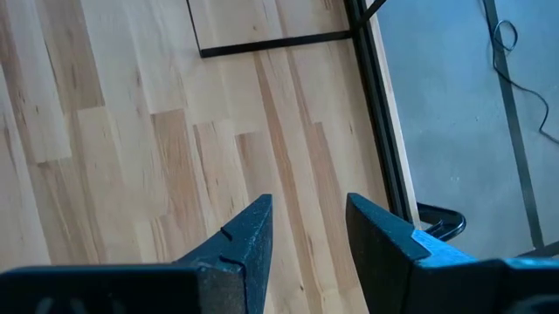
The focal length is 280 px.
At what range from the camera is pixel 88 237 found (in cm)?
31.3

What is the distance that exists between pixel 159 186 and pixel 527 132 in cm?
196.4

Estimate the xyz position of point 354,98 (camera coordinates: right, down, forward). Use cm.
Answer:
(9.5, -8.0, 38.9)

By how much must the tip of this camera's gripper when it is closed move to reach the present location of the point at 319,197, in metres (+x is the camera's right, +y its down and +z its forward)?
(0.035, 0.034, 0.266)

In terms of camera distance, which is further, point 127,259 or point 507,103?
point 507,103

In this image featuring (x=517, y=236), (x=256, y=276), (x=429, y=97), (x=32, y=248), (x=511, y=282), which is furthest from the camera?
(x=517, y=236)

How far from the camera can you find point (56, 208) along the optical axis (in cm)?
30.7

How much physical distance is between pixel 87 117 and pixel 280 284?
0.303m

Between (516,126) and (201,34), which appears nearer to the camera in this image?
(201,34)

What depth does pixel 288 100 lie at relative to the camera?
0.369 meters

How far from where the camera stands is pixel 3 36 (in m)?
0.299

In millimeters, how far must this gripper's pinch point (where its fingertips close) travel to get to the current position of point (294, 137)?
264

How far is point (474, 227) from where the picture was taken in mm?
1484

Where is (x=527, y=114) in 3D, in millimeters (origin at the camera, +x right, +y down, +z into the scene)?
(1360, -241, 1583)

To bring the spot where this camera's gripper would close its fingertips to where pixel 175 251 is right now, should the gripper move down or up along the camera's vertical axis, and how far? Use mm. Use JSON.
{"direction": "down", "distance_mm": 93}

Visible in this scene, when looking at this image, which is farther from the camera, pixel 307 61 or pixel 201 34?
pixel 307 61

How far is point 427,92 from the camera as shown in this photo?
4.702ft

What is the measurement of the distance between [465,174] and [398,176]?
52.71 inches

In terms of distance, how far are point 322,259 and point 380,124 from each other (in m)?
0.196

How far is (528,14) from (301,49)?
76.66 inches

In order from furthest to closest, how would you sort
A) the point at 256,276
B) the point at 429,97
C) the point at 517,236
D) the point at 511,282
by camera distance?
the point at 517,236
the point at 429,97
the point at 256,276
the point at 511,282

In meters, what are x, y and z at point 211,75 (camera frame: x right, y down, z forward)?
(-0.090, -0.101, 0.347)

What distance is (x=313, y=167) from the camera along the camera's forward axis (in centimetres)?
37.4

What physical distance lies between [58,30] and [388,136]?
0.415m

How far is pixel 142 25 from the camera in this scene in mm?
331

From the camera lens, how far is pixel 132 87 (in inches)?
12.87

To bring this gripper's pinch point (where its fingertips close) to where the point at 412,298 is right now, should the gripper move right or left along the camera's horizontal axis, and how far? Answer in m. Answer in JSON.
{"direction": "right", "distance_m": 0.018}
